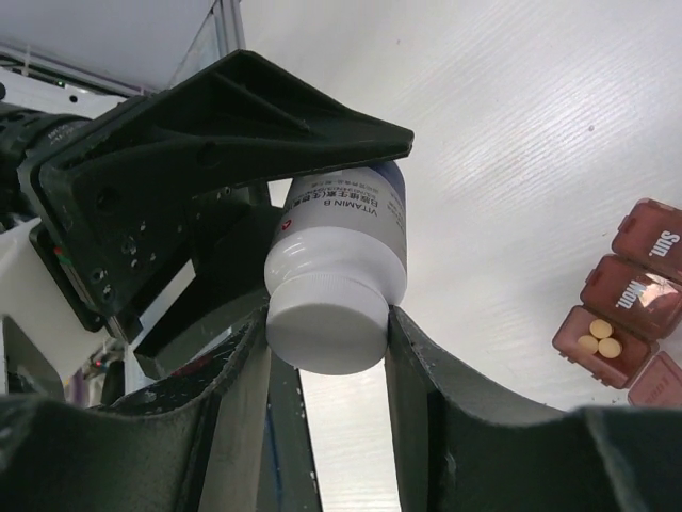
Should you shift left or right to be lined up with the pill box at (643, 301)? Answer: The lateral correction needed for the pill box at (643, 301) is to the right.
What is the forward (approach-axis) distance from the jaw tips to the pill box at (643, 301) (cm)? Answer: Along where the gripper points, the separation between its tips and the pill box at (643, 301) is 2.7 centimeters.
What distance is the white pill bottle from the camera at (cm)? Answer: The distance from the camera to the white pill bottle comes out to 12.8 centimeters.
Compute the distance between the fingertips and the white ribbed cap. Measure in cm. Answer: Distance from the claw tips to the white ribbed cap is estimated at 2.8 centimeters.
